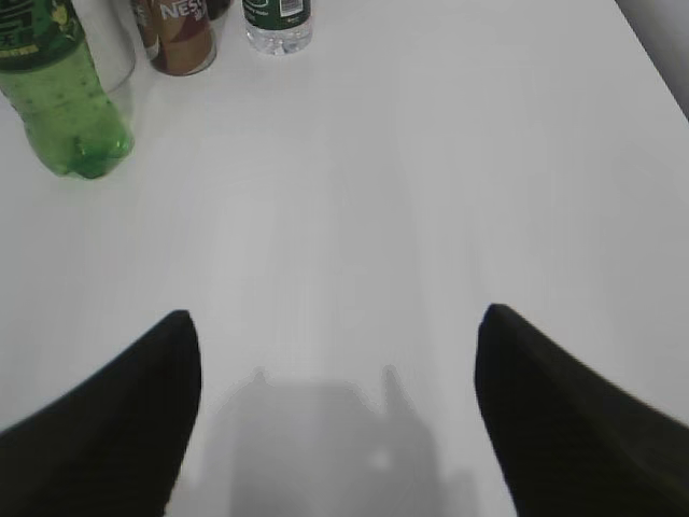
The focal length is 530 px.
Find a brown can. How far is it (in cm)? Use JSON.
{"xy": [176, 29], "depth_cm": 38.7}
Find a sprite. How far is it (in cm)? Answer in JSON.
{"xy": [56, 113], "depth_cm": 30.6}
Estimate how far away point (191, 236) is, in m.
0.34
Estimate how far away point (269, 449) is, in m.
0.27
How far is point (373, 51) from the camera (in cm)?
44.2
